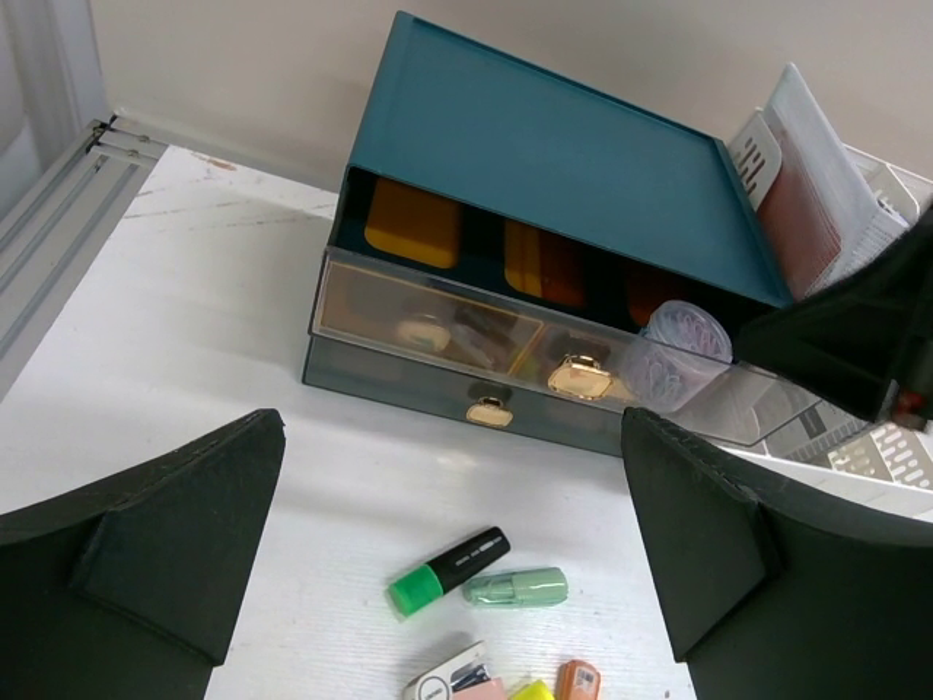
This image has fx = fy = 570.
What depth would a depth sensor at the camera report for the drawer box at 522,212?
35.8 cm.
In which direction and by how much should the end effector translate sideways to align with the brass knob at 487,411?
Right 2.1 cm.
To center the gripper on the drawer box at 522,212, go left or right?
Right.
What depth does the camera see the brass knob at 487,411 at?
48.9 cm.
